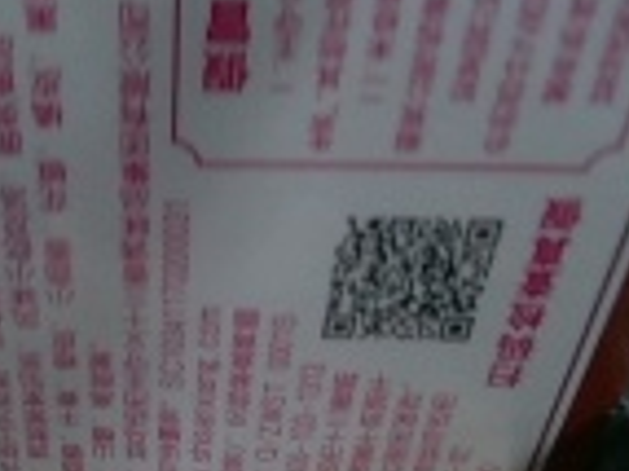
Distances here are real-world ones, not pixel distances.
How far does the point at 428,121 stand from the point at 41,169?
25 mm

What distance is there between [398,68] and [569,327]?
0.084ft

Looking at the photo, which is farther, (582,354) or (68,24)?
(582,354)

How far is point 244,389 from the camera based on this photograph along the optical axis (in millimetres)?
74

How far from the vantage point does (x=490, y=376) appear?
76mm

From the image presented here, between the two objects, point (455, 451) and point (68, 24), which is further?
point (455, 451)

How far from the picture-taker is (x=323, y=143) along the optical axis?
0.206 feet

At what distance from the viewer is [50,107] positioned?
59 millimetres

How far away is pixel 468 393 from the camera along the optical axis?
0.252 feet

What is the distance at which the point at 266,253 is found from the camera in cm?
6.7

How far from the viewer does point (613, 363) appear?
0.077 meters

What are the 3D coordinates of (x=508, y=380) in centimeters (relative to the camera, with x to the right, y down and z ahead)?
(1.5, 1.1, 7.7)

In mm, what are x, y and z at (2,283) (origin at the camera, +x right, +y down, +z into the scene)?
(-22, 3, 66)

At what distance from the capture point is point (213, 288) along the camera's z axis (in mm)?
68

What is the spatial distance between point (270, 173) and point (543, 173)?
0.058ft

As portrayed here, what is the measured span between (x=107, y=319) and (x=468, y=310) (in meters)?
0.026

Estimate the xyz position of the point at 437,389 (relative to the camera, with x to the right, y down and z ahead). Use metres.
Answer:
(0.009, 0.012, 0.076)

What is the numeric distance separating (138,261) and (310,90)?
17 millimetres

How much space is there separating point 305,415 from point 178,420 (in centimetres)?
1.0

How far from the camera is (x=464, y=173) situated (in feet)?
0.215
